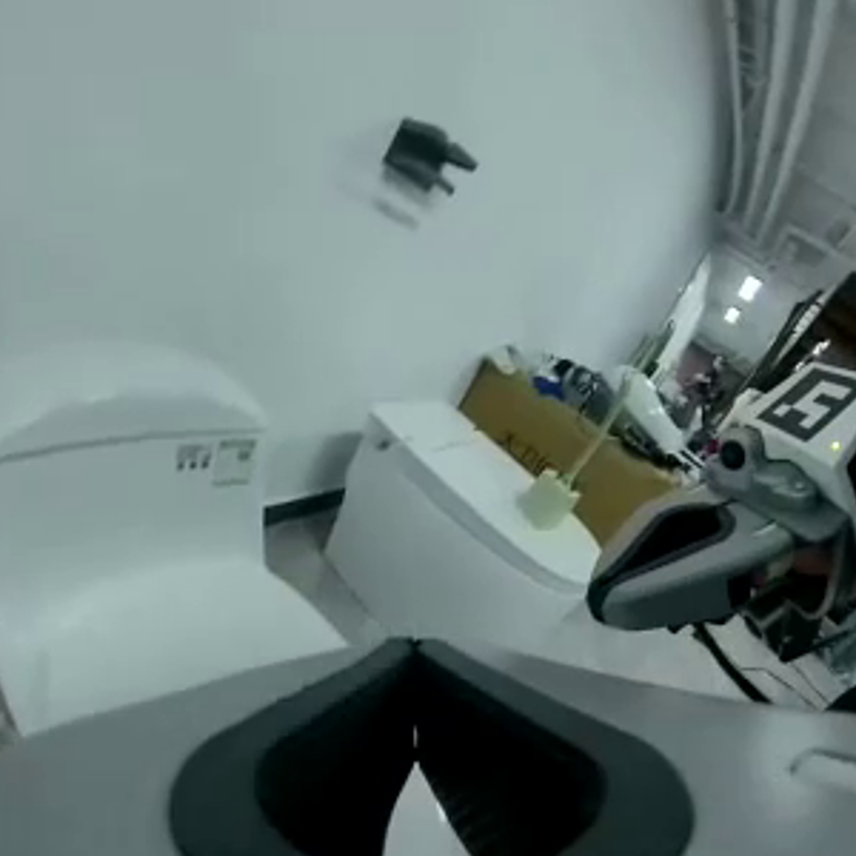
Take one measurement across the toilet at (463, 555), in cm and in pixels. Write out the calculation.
Actual span ≈ 63.4 cm
Edges: (358, 455), (544, 632)
Span in the image = √((544 − 358)² + (632 − 455)²) = 257 px
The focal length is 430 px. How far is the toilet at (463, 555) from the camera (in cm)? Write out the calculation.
Distance from the camera = focal length × actual span / span in the image = 430 × 63.4 / 257 = 106.1 cm
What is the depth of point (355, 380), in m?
1.189
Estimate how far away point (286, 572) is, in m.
1.165
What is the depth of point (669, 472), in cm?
139.5
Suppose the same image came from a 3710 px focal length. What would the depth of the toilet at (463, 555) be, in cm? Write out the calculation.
Distance from the camera = focal length × actual span / span in the image = 3710 × 63.4 / 257 = 915.2 cm
